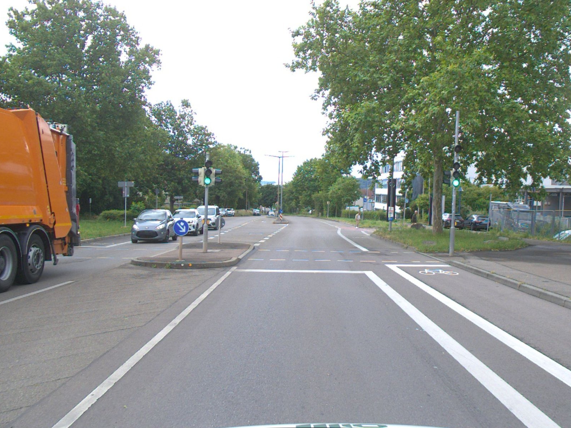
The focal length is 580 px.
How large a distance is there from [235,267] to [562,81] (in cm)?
2092

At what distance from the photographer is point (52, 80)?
40.2m

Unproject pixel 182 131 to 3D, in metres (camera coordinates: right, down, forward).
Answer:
(-14.13, -10.84, 79.81)

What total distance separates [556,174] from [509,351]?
65.2 feet

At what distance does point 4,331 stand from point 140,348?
2.10 m

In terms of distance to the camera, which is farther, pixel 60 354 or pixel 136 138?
pixel 136 138

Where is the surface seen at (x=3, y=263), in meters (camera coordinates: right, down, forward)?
(-5.07, 0.85, 10.59)

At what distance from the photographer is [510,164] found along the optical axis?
2974 cm

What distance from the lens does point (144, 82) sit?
4123 cm

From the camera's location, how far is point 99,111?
4649 centimetres

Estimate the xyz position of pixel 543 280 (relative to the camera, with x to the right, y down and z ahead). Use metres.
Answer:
(5.30, 1.31, 11.62)

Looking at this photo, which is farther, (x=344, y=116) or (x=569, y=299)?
(x=344, y=116)

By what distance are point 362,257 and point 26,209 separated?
1071 cm

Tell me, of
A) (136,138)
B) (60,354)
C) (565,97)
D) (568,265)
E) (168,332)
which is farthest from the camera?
(136,138)

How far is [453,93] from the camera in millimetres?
22155

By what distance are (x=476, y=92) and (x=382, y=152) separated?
382 inches

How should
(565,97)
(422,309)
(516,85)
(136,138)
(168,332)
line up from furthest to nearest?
(136,138) > (516,85) > (565,97) > (422,309) > (168,332)

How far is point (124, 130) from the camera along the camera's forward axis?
43366 millimetres

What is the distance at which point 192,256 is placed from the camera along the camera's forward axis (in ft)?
59.2

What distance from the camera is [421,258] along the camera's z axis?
730 inches

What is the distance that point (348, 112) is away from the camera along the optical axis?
2848 cm

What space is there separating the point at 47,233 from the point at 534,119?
70.8 feet
